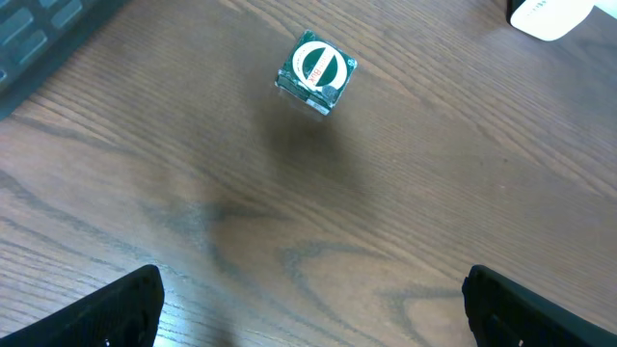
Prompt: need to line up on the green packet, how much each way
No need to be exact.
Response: Right 1 centimeter and up 3 centimeters.

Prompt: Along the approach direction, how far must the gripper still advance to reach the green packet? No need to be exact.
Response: 25 centimeters.

